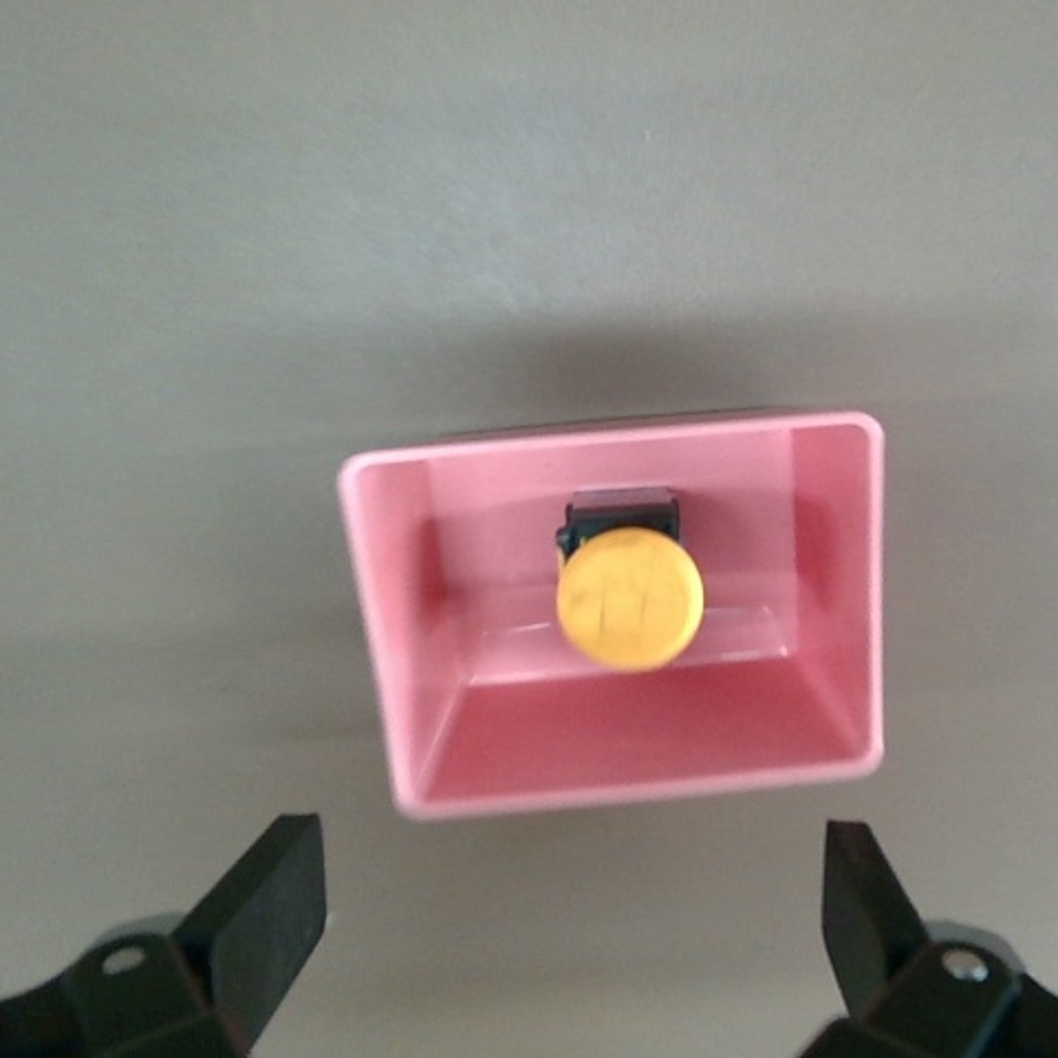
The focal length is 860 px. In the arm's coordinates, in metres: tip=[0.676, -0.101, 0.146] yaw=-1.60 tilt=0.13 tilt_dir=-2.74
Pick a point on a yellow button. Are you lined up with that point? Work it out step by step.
Yellow button: at (629, 600)
Spot straight below the gripper: (581, 601)
Gap right in the picture ≈ 0.012 m
Gap up in the picture ≈ 0.026 m
Picture right, in the arm's axes = (cos(yaw), sin(yaw)) = (cos(-1.60), sin(-1.60)) = (-0.029, -1.000)
Picture up, in the arm's axes = (-sin(yaw), cos(yaw)) = (1.000, -0.029)
Move = gap right × picture right + gap up × picture up = 0.012 × (-0.029, -1.000) + 0.026 × (1.000, -0.029) = (0.026, -0.013) m
New position = tip + move = (0.676, -0.101) + (0.026, -0.013) = (0.702, -0.114) m
Length of the move = √(0.026² + (-0.013)²) = 0.029 m
Lined up (within 0.02 m)? 0.029 ≥ 0.02, so no
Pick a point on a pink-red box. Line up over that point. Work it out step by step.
Pink-red box: at (829, 596)
Spot straight below the gripper: (581, 601)
Gap right in the picture ≈ 0.082 m
Gap up in the picture ≈ 0.010 m
Picture right, in the arm's axes = (cos(yaw), sin(yaw)) = (cos(-1.60), sin(-1.60)) = (-0.029, -1.000)
Picture up, in the arm's axes = (-sin(yaw), cos(yaw)) = (1.000, -0.029)
Move = gap right × picture right + gap up × picture up = 0.082 × (-0.029, -1.000) + 0.010 × (1.000, -0.029) = (0.008, -0.082) m
New position = tip + move = (0.676, -0.101) + (0.008, -0.082) = (0.684, -0.183) m
Length of the move = √(0.008² + (-0.082)²) = 0.082 m
Lined up before the move (within 0.02 m)? 0.082 ≥ 0.02, so no
